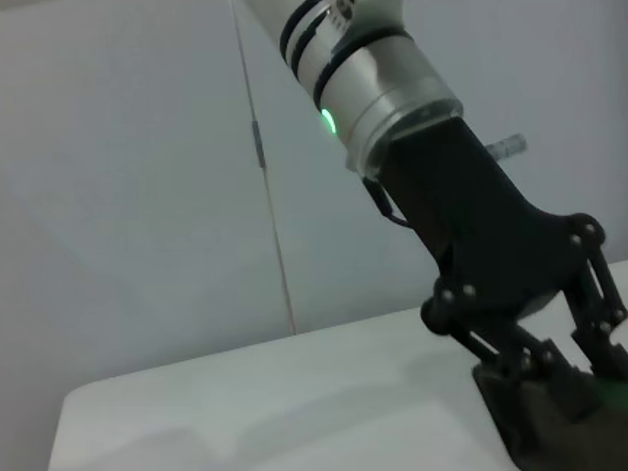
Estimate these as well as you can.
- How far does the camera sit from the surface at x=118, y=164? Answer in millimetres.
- 767 millimetres
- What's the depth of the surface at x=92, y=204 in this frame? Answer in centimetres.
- 77.0 centimetres
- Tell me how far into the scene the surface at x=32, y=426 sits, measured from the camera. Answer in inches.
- 31.5 inches
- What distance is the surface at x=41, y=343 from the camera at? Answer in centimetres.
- 78.6 centimetres
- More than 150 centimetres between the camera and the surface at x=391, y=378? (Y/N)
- N
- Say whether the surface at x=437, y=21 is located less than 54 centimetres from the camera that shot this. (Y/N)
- N
